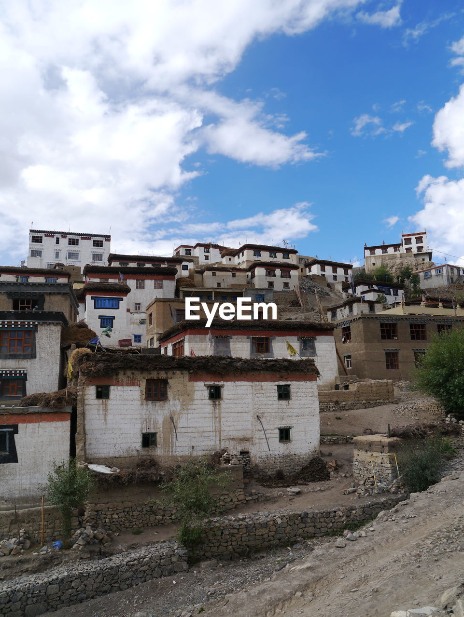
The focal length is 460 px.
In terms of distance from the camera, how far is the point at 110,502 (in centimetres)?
2125

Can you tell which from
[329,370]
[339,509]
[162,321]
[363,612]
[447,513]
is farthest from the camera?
[162,321]

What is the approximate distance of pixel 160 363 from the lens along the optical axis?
2484 cm

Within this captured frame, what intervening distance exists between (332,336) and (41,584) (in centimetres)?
2804

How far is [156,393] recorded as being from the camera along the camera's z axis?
24.8m

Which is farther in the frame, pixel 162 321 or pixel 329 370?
pixel 162 321

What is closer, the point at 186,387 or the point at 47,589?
the point at 47,589

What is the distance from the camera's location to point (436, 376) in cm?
2948

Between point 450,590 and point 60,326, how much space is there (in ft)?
89.9

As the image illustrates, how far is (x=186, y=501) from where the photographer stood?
19.4 m

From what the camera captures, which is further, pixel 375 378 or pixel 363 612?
pixel 375 378

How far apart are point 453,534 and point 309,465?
38.5 ft

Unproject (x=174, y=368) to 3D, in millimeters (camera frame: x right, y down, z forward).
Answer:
(-3128, 3246, 25188)

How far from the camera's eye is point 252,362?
26.9m

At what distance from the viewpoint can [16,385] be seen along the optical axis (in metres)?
30.1

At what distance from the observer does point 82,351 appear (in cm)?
2683

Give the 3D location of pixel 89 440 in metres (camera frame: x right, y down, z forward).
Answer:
(-7.10, 6.56, 23.00)

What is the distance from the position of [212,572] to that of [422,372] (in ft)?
63.0

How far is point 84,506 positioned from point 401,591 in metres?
14.7

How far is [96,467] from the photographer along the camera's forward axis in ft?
71.3

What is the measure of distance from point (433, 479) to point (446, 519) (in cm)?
504

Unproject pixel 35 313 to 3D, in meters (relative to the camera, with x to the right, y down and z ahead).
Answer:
(-13.16, 0.31, 31.06)

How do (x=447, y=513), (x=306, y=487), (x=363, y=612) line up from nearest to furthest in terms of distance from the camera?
1. (x=363, y=612)
2. (x=447, y=513)
3. (x=306, y=487)
